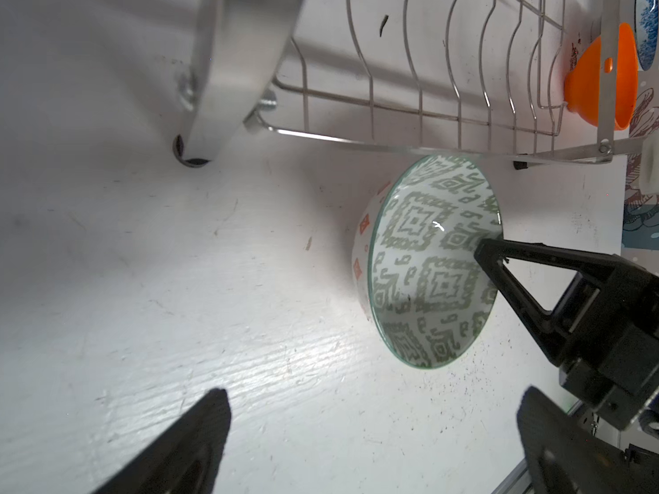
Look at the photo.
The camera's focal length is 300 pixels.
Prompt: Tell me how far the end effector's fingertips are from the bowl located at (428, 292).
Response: roughly 134 mm

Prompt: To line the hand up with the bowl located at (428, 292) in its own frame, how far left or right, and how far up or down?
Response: 44 mm to the right, 50 mm down

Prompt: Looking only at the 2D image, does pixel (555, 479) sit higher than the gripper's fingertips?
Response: no

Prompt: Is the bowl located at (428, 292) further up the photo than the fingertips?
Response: yes

